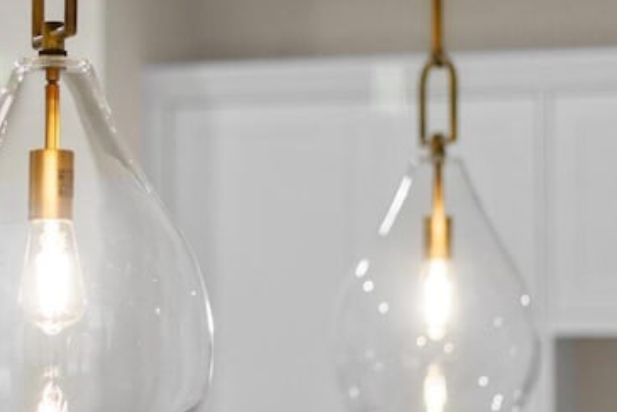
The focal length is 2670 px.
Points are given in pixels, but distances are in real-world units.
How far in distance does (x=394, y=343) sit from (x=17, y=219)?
1.59 m

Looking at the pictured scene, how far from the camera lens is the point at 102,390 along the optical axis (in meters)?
1.84

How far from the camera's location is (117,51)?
18.4 feet

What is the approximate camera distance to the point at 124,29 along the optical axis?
567cm

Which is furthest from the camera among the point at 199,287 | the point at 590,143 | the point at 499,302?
the point at 590,143

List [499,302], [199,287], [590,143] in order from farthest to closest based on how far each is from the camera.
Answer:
[590,143]
[499,302]
[199,287]

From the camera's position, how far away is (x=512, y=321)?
340 cm

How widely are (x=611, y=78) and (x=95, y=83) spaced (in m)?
3.61

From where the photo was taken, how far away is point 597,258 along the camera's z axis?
18.1ft

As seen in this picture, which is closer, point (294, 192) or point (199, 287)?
point (199, 287)

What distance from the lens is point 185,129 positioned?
19.2 ft

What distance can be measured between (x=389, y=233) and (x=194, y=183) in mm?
2356

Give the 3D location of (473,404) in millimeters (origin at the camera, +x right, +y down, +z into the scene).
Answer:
(209, 250, 3387)

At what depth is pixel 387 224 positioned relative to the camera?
3.54 m

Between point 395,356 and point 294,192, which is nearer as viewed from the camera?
point 395,356

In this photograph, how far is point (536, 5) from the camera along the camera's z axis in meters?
6.04

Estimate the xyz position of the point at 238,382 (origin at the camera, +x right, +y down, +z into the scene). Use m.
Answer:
(-0.15, 0.38, 5.77)

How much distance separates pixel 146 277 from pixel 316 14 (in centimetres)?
438

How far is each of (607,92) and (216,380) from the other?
3.42 ft

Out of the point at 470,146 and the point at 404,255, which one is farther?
the point at 470,146

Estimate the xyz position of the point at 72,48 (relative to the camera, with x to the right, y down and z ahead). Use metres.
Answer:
(-0.49, -0.33, 5.51)

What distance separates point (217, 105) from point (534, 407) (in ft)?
3.17

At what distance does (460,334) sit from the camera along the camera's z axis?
11.1 ft
